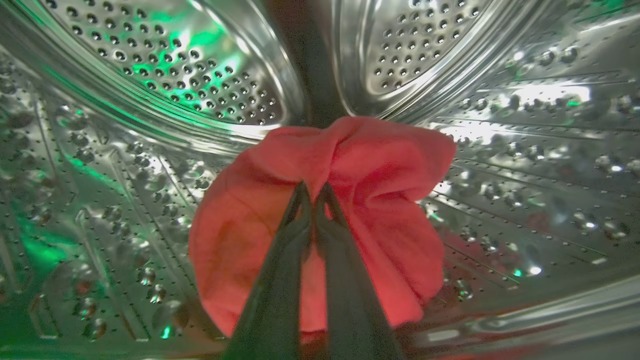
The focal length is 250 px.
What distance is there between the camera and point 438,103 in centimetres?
31.2

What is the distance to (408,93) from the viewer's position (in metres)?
0.321

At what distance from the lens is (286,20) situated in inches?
9.54

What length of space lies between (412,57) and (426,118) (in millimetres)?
78

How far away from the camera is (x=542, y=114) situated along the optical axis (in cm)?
22.6

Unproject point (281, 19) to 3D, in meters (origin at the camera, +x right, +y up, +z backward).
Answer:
(-0.036, 0.153, -0.241)

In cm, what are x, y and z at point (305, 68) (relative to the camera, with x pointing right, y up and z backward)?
(-1.6, 12.3, -28.7)

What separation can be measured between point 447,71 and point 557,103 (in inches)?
4.64

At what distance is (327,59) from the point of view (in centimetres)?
27.9

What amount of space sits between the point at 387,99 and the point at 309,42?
12.6 cm

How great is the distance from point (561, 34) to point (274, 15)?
28.3 cm

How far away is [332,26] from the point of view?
0.253 m

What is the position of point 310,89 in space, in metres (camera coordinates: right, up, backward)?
(-0.010, 0.106, -0.311)

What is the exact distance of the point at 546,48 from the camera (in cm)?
23.8

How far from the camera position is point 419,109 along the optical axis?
0.325 m

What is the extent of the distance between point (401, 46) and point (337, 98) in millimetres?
93

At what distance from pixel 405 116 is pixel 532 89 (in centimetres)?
13.5

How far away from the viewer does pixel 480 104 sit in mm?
277
